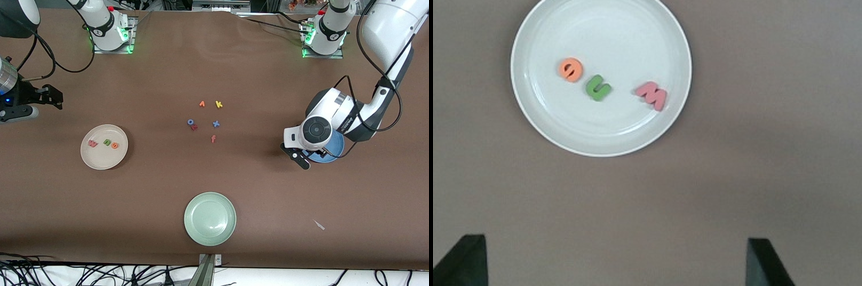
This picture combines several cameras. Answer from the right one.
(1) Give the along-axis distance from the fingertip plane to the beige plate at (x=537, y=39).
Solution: 33.9 centimetres
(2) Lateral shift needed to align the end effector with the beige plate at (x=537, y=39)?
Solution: left: 11.0 centimetres
